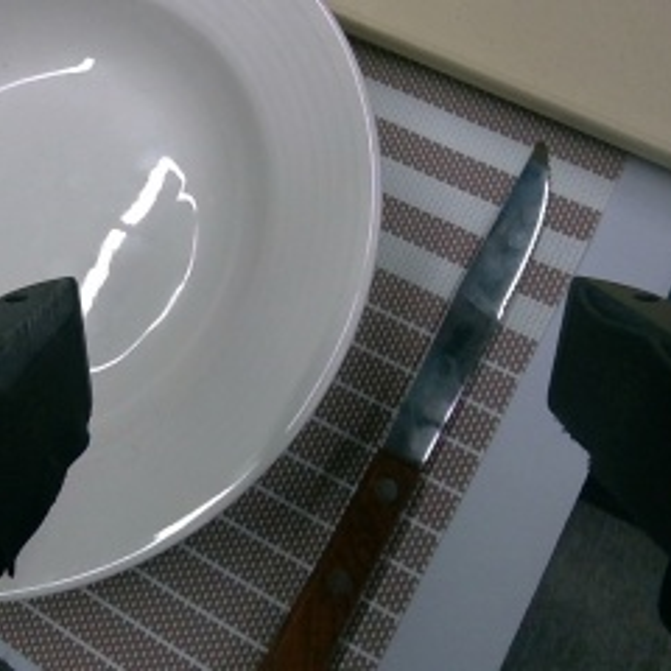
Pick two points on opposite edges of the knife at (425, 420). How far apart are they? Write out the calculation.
Actual span ≈ 1.3 cm
Opposite edges: (400, 407), (442, 429)
Span in the image = sqrt((442 - 400)^2 + (429 - 407)^2) = 47 px
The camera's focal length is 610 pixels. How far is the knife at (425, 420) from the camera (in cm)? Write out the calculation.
Depth = focal length * actual span / span in the image = 610 * 1.3 / 47 = 16.9 cm
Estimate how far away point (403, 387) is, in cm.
17.8
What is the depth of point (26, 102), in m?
0.202
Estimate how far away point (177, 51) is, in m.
0.186
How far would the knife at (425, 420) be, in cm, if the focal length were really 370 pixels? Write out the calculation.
Depth = focal length * actual span / span in the image = 370 * 1.3 / 47 = 10.2 cm
